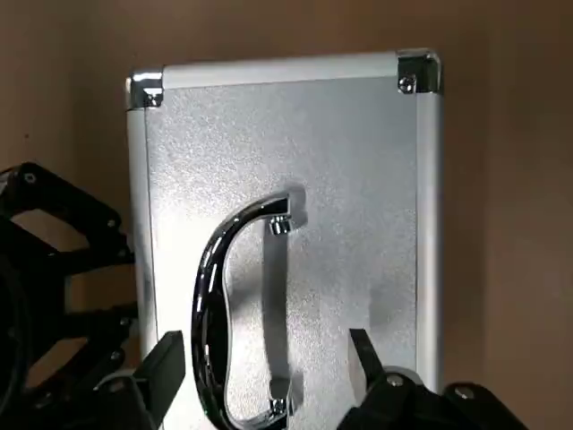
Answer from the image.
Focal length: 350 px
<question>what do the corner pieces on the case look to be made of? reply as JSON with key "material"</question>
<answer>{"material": "metal"}</answer>
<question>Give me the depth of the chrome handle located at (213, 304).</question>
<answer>14.9 centimeters</answer>
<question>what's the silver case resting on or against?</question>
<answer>a plain brown surface</answer>
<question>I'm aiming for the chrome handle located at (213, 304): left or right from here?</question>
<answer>left</answer>
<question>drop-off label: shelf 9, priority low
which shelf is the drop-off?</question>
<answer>shelf 9</answer>
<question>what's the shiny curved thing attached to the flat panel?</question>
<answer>a handle</answer>
